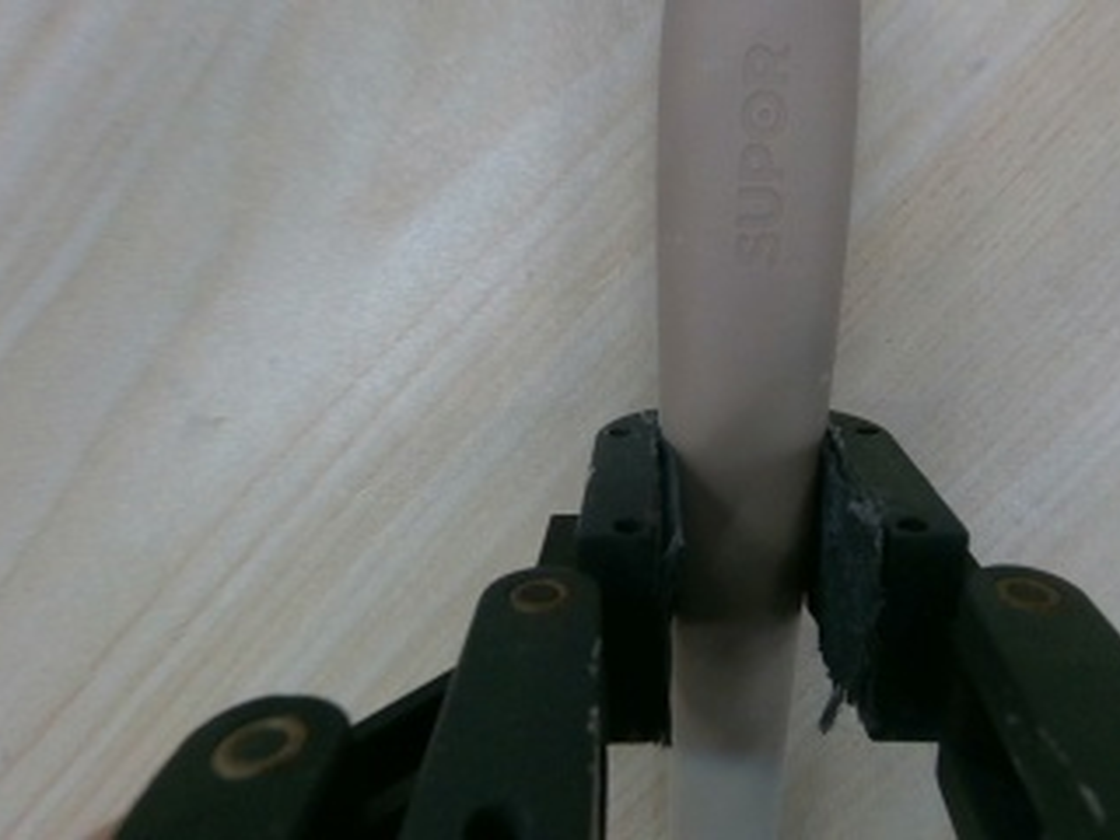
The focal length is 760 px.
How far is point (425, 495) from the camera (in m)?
0.119
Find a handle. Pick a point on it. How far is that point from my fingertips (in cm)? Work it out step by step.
Where the fingertips would meet: pixel (744, 463), depth: about 11.2 cm
Handle: pixel (747, 264), depth: about 7.9 cm
Forward = object depth - fingertip depth = 7.9 - 11.2 = -3.3 cm
Right of the fingertips: about -0.3 cm
Down from the fingertips: about -2.3 cm
Straight-line distance = sqrt(forward^2 + right^2 + down^2) = sqrt((-3.3)^2 + (-0.3)^2 + (-2.3)^2) = 4.0 cm
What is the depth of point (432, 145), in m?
0.111
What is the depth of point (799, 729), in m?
0.113
